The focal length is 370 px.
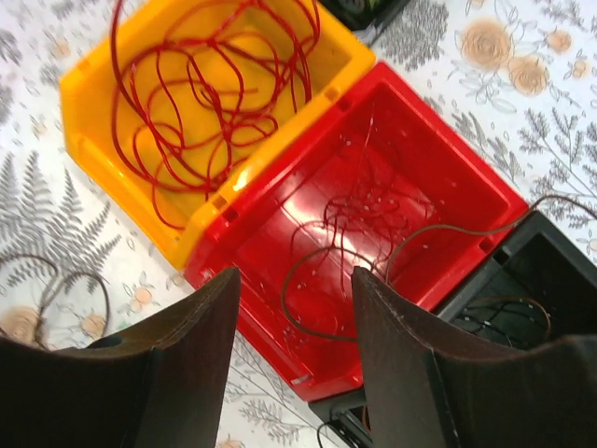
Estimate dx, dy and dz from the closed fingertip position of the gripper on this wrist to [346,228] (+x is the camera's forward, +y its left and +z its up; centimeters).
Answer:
(12.9, -3.7, 1.9)

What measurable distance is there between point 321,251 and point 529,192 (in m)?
0.168

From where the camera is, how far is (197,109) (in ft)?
0.925

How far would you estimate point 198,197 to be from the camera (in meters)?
0.277

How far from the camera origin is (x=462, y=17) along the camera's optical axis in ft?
0.954

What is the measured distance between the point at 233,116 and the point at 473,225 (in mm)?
185

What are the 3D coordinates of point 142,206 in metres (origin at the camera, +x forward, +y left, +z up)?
(0.239, 0.102, 0.014)

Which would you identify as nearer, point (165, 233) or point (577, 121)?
point (165, 233)

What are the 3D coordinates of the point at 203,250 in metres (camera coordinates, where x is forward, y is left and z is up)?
(0.215, 0.056, -0.013)

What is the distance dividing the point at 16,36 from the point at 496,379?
0.393 m

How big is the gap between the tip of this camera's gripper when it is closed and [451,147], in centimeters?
12.2

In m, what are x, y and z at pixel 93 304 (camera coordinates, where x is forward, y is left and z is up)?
(0.279, 0.157, -0.059)

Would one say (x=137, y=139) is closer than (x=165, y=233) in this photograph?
No

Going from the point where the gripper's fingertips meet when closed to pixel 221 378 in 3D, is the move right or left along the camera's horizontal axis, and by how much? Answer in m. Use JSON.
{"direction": "left", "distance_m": 0.023}

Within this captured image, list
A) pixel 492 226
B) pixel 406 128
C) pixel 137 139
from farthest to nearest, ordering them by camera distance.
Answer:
pixel 137 139
pixel 406 128
pixel 492 226

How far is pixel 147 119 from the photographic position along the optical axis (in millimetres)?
251

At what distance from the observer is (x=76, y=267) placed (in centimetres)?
28.1

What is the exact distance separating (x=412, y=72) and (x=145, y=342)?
0.287m

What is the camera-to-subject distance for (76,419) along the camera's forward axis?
0.047 metres

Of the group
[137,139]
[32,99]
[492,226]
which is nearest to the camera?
[492,226]

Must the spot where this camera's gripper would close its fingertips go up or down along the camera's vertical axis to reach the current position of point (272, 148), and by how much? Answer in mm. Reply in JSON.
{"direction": "up", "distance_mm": 64}

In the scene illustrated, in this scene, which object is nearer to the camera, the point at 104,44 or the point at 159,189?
the point at 104,44

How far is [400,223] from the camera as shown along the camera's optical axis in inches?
10.93

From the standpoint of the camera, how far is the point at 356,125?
0.797ft

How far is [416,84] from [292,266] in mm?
173

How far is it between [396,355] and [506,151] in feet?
0.856

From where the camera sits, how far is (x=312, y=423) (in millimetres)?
272
